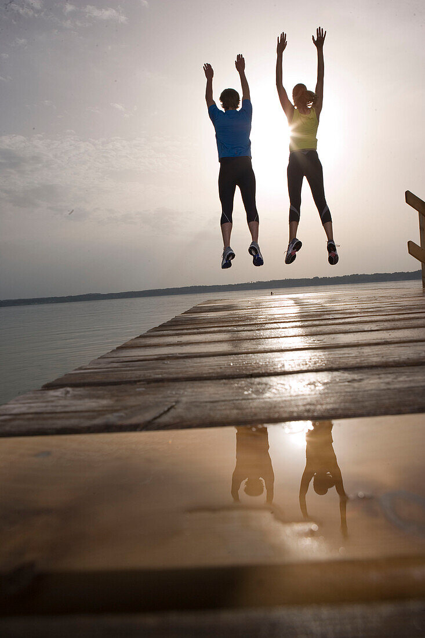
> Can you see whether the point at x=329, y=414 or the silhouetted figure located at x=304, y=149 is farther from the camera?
the silhouetted figure located at x=304, y=149
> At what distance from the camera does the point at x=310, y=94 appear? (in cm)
426.2 cm
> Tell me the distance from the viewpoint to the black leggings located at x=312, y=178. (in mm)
4270 mm
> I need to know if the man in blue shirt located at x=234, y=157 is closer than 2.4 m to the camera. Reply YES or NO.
NO
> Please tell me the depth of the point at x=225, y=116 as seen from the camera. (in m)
4.242 m
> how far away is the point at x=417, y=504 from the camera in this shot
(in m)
1.157 m
